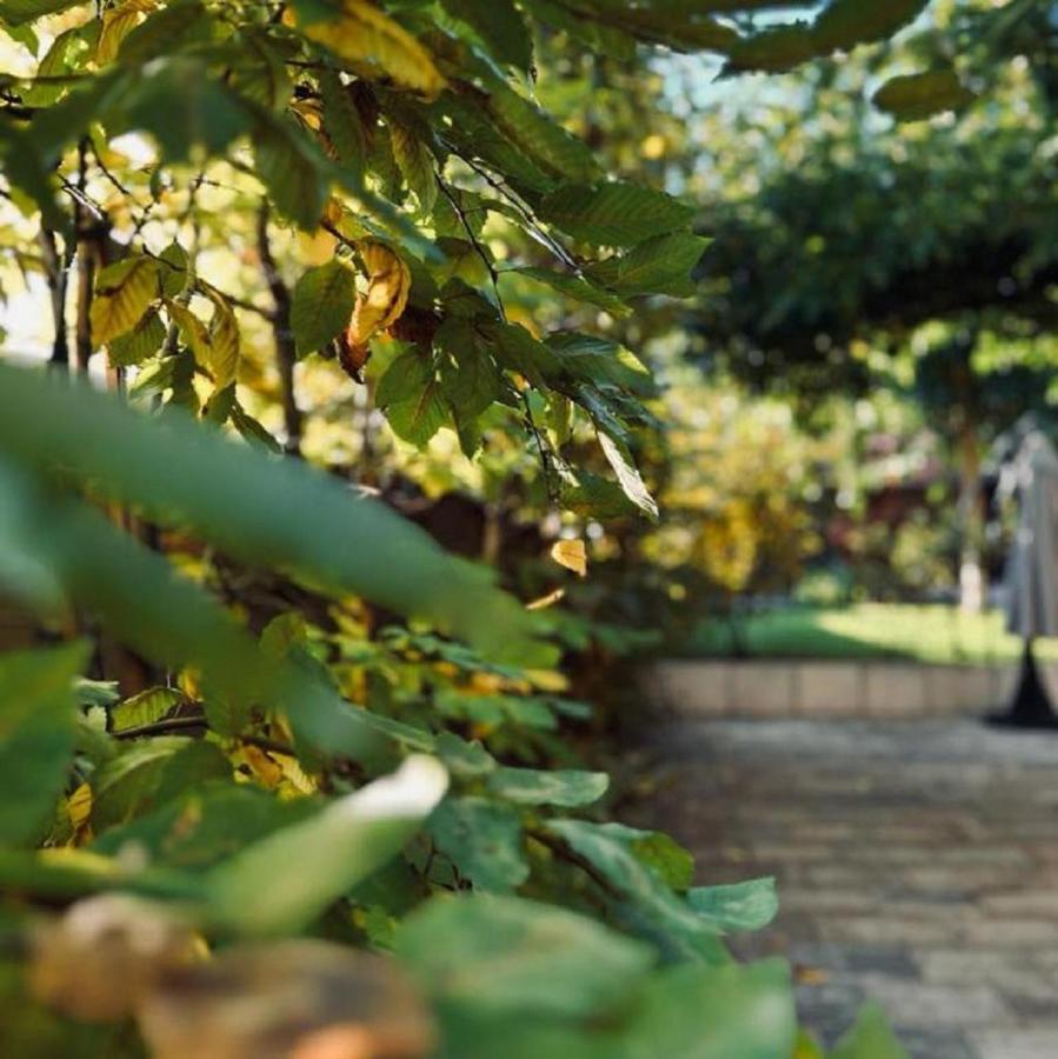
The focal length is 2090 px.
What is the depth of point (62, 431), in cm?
71.8
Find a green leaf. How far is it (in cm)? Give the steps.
Pixel: (519, 957)
Edge pixels: (394, 943), (644, 973)
Size in the image = √((644 − 394)² + (973 − 943)²) = 252 px
True size ≈ 8.8 cm
Depth = focal length × true size / size in the image = 2090 × 8.8 / 252 = 73.0 cm
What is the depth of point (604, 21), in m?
0.882
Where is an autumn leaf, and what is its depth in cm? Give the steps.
Pixel: (106, 956)
Edge pixels: (30, 983), (186, 927)
Size in the image = √((186 − 30)² + (983 − 927)²) = 166 px
True size ≈ 5.7 cm
Depth = focal length × true size / size in the image = 2090 × 5.7 / 166 = 71.8 cm
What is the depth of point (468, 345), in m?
1.022
